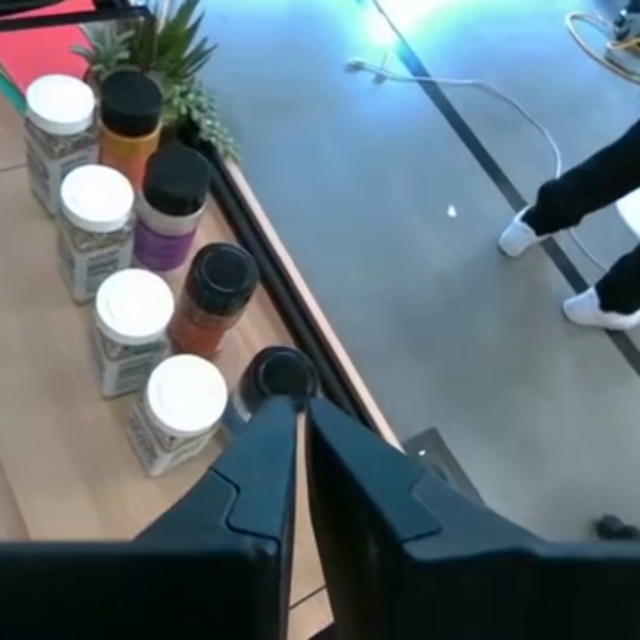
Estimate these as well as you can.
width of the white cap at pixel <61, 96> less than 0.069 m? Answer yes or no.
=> Yes.
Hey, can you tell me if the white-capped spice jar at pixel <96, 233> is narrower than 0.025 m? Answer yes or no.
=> No.
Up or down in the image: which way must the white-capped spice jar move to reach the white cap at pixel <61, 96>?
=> Up.
